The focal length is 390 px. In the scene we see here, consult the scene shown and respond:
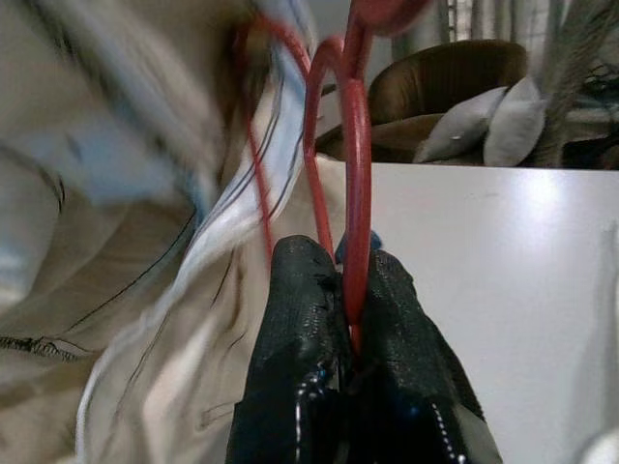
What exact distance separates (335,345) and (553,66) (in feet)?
4.223

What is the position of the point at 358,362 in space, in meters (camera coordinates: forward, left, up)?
(0.064, -0.007, -0.022)

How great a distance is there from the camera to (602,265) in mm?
382

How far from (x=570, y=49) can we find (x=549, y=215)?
775 millimetres

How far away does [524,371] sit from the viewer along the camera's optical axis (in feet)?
0.968

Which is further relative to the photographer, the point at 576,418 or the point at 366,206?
the point at 576,418

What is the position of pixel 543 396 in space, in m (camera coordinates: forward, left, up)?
(0.275, -0.163, -0.119)

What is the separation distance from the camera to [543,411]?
266mm

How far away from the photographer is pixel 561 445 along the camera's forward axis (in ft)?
0.804

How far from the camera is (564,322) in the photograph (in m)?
0.330

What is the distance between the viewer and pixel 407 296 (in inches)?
2.82

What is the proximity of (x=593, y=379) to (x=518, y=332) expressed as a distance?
0.197ft

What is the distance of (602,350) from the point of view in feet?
0.983

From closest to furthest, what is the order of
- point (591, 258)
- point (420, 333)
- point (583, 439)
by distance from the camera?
point (420, 333) < point (583, 439) < point (591, 258)

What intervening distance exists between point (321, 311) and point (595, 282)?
39.9cm

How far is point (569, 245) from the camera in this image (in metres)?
0.419

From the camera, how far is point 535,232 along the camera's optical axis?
1.483 ft

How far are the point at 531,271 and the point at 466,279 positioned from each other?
6.4 centimetres

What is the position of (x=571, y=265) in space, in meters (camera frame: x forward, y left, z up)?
(0.391, -0.260, -0.036)

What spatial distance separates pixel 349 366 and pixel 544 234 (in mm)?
462

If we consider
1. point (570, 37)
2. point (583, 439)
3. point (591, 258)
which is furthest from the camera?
point (570, 37)

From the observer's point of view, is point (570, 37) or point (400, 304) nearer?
point (400, 304)

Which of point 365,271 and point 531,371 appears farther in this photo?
point 531,371
